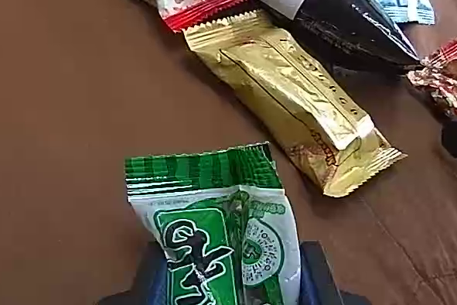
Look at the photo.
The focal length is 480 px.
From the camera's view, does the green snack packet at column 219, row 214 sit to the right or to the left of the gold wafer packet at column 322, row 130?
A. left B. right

A. left

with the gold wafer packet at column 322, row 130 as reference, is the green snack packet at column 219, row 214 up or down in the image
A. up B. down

B. down

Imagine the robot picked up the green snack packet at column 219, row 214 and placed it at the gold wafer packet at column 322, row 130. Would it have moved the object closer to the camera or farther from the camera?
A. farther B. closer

A. farther

